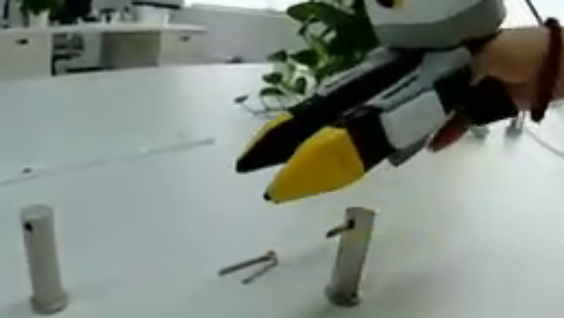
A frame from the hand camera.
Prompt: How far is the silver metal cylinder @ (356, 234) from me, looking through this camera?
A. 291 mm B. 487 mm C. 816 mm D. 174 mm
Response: A

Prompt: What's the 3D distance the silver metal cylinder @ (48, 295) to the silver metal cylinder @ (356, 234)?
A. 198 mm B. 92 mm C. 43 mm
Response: A

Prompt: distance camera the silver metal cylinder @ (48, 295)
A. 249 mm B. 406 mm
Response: A

